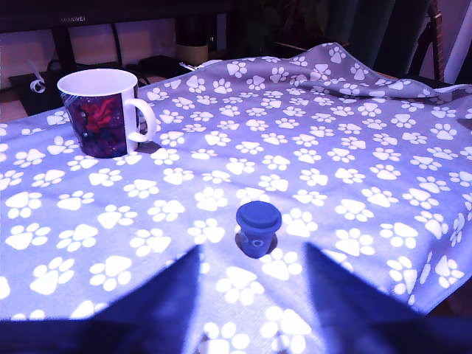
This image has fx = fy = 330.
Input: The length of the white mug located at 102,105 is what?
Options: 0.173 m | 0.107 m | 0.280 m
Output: 0.107 m
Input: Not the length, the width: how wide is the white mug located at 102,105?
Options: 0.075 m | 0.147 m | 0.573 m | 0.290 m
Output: 0.075 m
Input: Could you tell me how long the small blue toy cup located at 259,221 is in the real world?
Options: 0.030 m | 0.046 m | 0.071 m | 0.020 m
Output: 0.046 m
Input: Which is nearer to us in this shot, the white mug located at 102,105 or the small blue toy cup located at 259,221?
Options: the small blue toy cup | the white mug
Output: the small blue toy cup
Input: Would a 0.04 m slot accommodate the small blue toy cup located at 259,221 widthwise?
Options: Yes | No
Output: Yes
